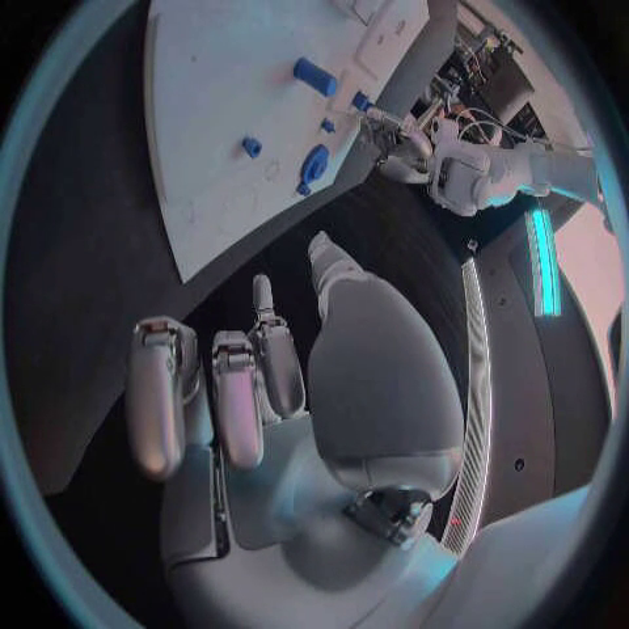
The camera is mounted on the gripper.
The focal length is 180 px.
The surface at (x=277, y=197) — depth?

about 25.4 centimetres

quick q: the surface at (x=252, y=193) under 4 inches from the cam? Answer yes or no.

no

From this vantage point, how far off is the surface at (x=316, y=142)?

about 22.1 centimetres

